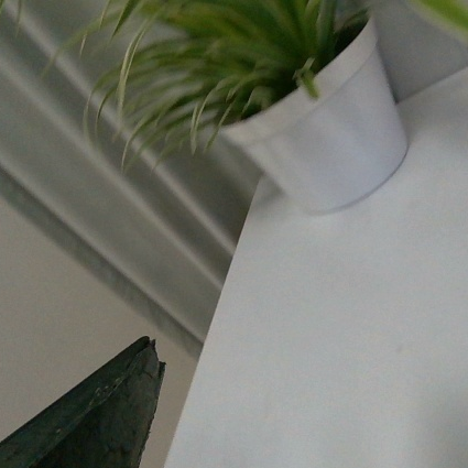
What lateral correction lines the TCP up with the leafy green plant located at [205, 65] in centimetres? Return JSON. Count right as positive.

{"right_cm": -8.2}

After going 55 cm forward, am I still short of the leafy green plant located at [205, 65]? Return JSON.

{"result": false}

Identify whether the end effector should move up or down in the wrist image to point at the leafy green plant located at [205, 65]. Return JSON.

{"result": "up"}

